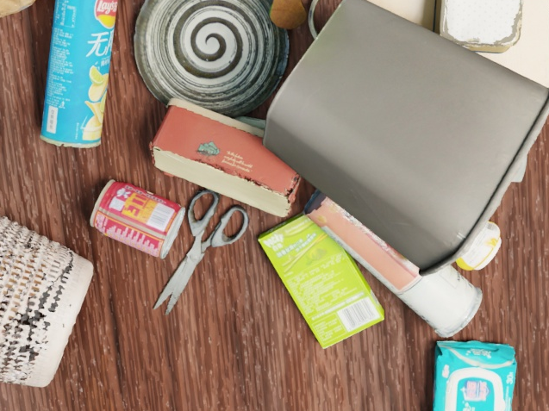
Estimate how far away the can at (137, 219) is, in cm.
92.8
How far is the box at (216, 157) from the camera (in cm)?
88.3
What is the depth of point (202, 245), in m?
0.95
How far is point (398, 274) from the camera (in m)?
0.86
